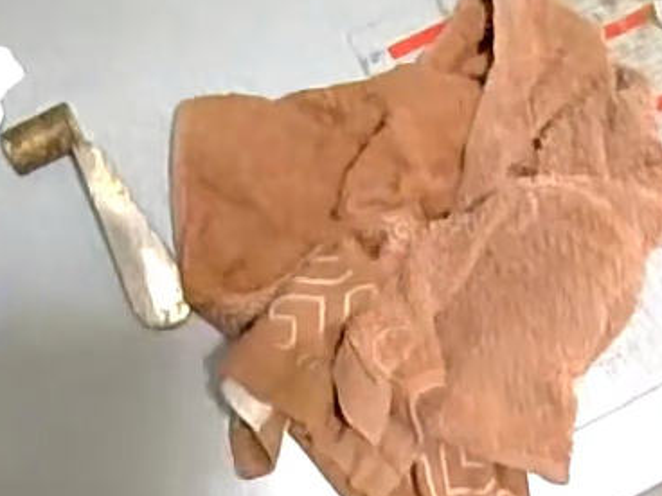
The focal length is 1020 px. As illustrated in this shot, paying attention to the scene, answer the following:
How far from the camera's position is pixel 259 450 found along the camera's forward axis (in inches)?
16.74

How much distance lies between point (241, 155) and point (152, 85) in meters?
0.062

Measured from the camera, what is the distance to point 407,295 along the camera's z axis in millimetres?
414

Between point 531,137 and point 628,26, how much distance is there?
0.091 meters

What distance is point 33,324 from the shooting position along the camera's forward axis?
1.526 feet

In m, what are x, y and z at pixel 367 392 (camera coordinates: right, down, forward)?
(0.014, 0.058, 0.409)

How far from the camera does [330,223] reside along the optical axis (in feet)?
1.451

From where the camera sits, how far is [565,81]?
0.445 metres

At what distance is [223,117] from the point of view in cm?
43.8

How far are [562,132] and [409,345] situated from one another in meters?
0.110

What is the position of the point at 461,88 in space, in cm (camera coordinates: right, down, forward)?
(5.5, -6.9, 45.0)

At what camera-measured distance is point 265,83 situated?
46.5cm

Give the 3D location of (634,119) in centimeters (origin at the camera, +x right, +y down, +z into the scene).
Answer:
(12.1, -5.2, 42.5)

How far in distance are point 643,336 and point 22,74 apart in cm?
30.1

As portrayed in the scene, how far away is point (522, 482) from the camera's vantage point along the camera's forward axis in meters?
0.428

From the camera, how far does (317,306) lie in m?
0.401
